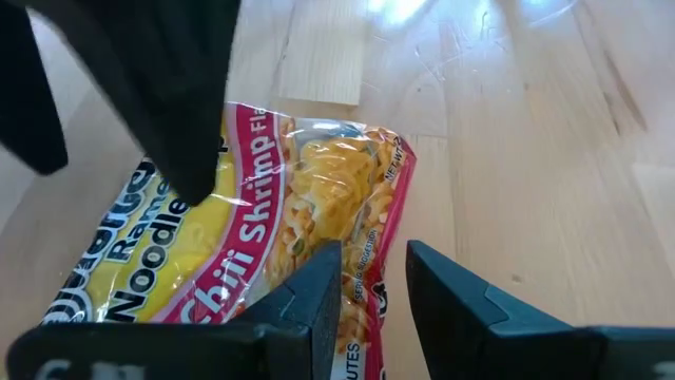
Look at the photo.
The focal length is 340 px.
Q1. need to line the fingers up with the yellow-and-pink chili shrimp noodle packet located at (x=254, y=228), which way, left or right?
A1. left

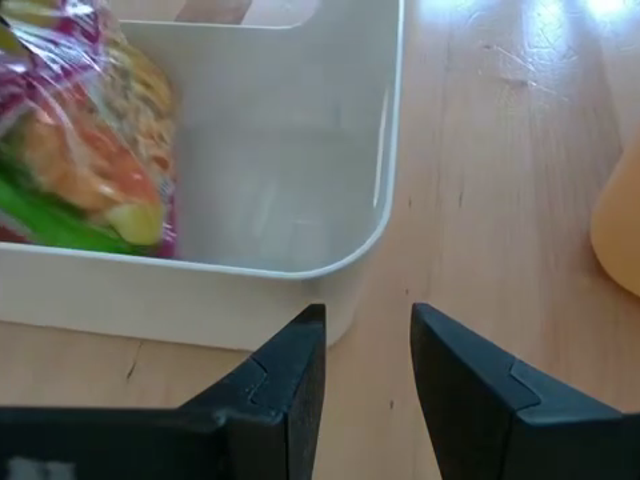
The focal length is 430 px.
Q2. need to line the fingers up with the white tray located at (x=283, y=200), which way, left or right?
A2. left

